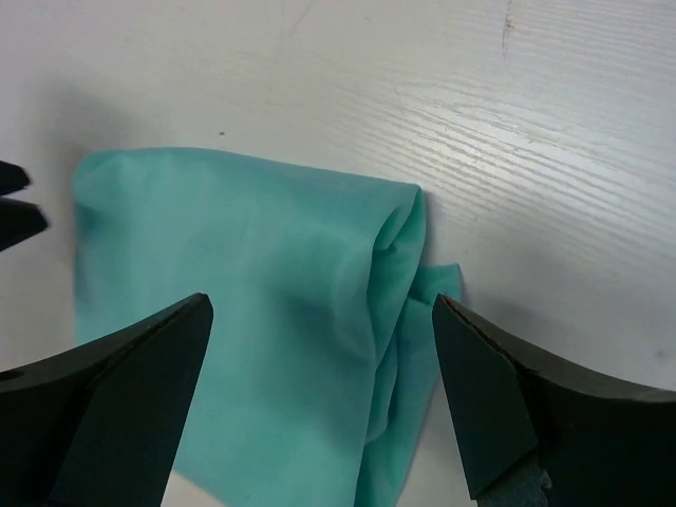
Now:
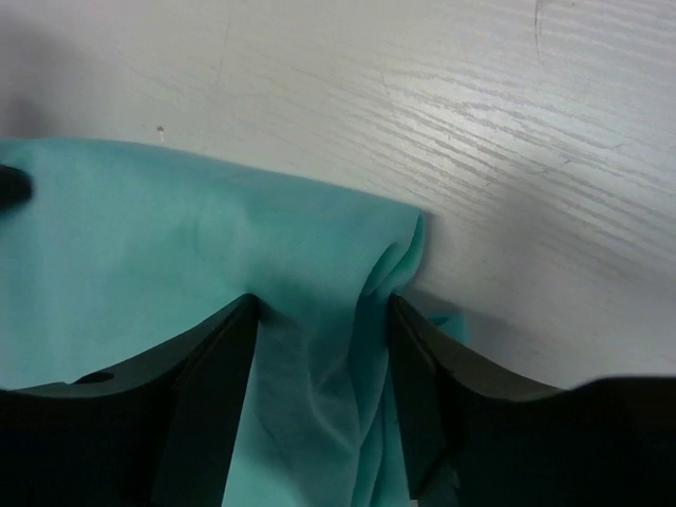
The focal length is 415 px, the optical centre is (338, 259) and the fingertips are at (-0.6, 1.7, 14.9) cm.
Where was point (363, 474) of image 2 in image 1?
[380, 387]
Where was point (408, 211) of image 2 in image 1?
[411, 185]
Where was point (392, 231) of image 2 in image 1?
[396, 198]
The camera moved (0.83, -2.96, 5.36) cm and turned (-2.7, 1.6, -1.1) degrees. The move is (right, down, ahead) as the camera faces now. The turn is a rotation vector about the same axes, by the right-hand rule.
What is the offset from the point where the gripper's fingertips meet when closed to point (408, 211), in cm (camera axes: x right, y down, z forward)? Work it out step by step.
Match in image 1: (411, 185)
Lens distortion: small
With the camera's turn undone = (411, 185) rotated by (2.7, -1.6, 1.1) degrees = (401, 166)
Parallax in y = 166 - 211 = -45 px
Pixels from centre = 166 - 259 = -93 px
Depth = (focal length · move down - pixels from centre · move ahead) / parallax = (415 · (-2.96) - (-93) · 5.36) / (-45) = (-1228.4 - (-498.48)) / (-45) = -729.92 / (-45) = 16.2 cm
Right of the camera = (x - centre x) · depth / focal length = (408 - 338) · 16.2 / 415 = 2.7 cm
Down from the camera = (y - centre y) · depth / focal length = (211 - 259) · 16.2 / 415 = -1.9 cm
From the fingertips = (right, down, depth) - fingertips = (2.7, -1.9, 16.2) - (-0.6, 1.7, 14.9) = (3.3, -3.6, 1.3) cm
Is that point where the fingertips would close? no
